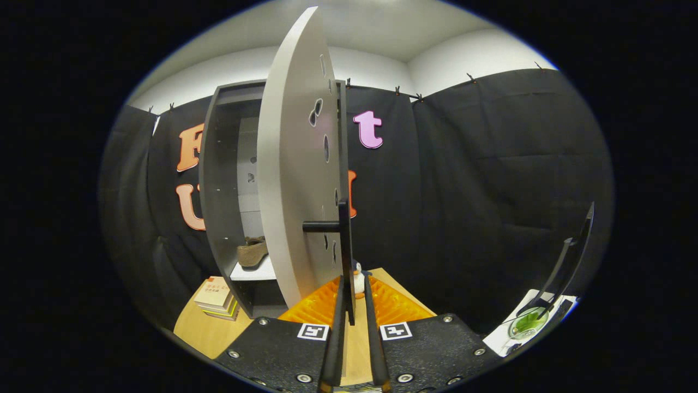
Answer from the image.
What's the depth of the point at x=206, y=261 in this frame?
As far as I can tell, the point at x=206, y=261 is 0.393 meters from the camera.
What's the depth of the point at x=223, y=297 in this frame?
As far as I can tell, the point at x=223, y=297 is 0.217 meters from the camera.
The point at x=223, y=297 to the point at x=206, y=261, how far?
The point at x=223, y=297 and the point at x=206, y=261 sit about 0.284 meters from each other.
